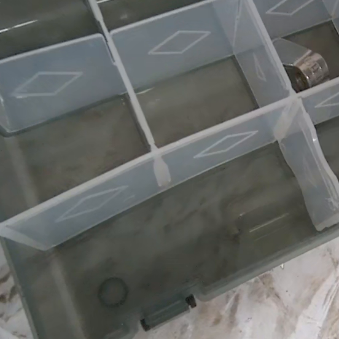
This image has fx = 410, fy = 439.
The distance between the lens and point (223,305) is 23.2 centimeters.
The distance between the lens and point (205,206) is 25.1 centimeters.
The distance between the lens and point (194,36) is 24.9 centimeters.
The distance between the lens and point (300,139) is 20.9 centimeters.
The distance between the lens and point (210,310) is 23.2 centimeters.
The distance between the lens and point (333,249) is 23.5 centimeters.
